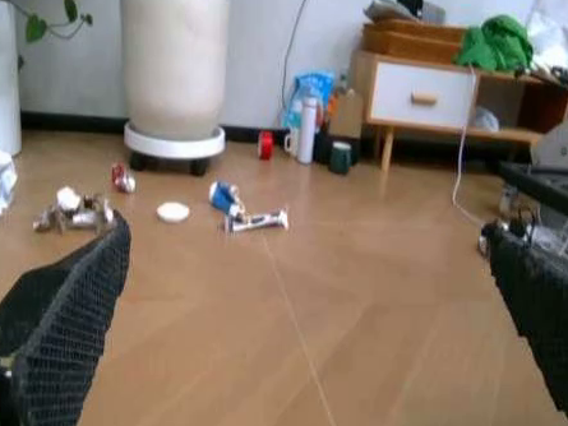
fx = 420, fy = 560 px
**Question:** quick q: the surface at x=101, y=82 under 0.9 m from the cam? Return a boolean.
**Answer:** false

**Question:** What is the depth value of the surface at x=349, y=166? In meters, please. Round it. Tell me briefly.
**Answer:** About 1.7 m.

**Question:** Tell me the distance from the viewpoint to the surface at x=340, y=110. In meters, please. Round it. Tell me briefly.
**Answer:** Approximately 1.8 m.

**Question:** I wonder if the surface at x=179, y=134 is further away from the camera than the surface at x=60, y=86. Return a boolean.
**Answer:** false

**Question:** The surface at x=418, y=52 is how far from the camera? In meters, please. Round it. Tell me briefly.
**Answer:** It's 1.8 m away.

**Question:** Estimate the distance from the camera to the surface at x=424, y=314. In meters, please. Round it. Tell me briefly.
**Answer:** I'd estimate 0.9 m.

